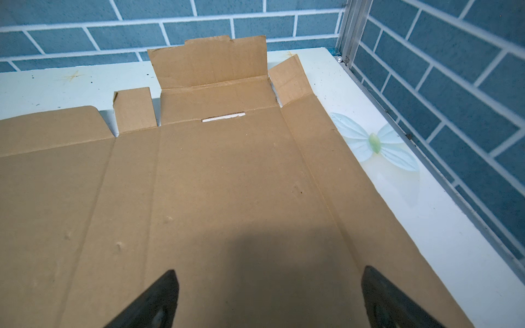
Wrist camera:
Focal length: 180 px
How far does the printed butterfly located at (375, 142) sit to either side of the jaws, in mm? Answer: right by 135
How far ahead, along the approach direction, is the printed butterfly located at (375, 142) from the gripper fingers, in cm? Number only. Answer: 15.5
